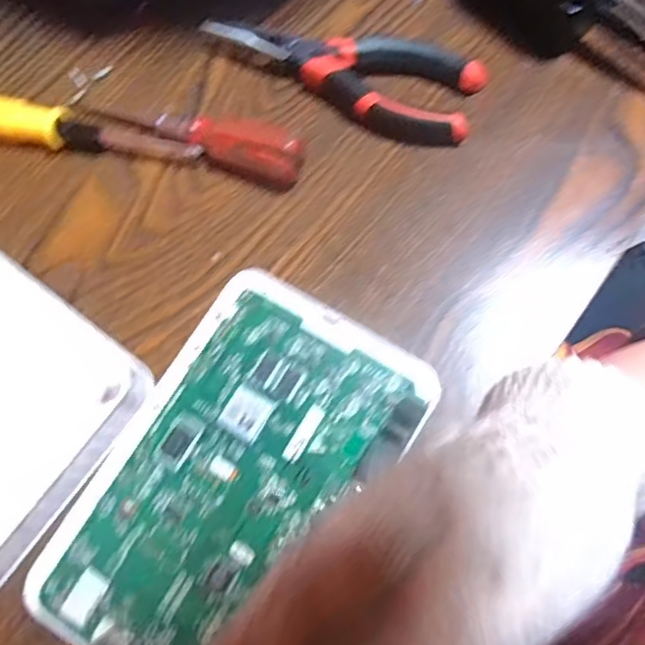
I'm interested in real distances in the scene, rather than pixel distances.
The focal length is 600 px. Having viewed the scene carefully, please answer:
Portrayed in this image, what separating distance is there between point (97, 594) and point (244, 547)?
65 millimetres

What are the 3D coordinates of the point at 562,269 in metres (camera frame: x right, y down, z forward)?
(0.124, -0.027, 0.299)

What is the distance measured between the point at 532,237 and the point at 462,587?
0.721 feet

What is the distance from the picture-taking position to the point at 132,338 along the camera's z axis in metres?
0.313

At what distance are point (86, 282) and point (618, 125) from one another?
11.68 inches

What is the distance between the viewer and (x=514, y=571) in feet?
0.433

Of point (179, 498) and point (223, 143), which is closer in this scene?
point (179, 498)

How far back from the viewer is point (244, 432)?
0.287 m

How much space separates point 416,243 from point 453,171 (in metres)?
0.047

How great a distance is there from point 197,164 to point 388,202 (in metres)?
0.108

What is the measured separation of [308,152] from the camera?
33.1cm

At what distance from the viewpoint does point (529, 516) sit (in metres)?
0.140

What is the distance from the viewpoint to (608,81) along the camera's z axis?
0.321 metres

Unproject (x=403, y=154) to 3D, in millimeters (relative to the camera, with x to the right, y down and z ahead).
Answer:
(45, -93, 326)

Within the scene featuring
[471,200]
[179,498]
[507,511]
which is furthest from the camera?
[471,200]

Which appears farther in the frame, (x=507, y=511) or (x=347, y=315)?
(x=347, y=315)

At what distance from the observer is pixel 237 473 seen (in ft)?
0.933

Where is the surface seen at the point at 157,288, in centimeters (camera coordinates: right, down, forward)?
(-8.4, -1.8, 32.2)

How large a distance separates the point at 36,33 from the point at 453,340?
0.305 m

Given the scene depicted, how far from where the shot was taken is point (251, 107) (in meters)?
0.344

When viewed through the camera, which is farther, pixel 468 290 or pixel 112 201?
pixel 112 201

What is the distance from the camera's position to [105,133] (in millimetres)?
342

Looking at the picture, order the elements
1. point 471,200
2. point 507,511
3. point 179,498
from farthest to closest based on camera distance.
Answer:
point 471,200, point 179,498, point 507,511
